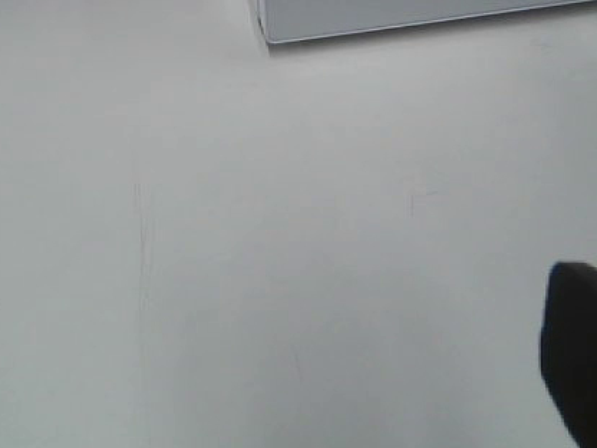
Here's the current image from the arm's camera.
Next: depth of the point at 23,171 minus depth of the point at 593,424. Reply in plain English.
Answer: The point at 23,171 is farther from the camera than the point at 593,424 by 35.6 cm.
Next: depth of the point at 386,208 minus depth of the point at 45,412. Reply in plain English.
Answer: The point at 386,208 is farther from the camera than the point at 45,412 by 6.6 cm.
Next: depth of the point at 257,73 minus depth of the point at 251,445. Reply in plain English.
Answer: The point at 257,73 is farther from the camera than the point at 251,445 by 15.0 cm.
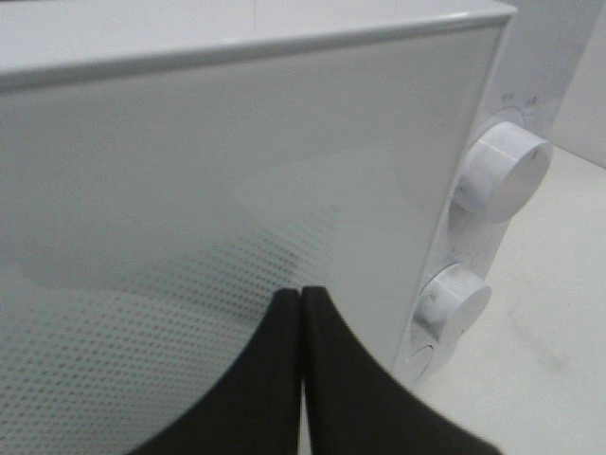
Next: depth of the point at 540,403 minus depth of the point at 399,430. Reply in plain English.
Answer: The point at 540,403 is farther from the camera than the point at 399,430 by 26.4 cm.
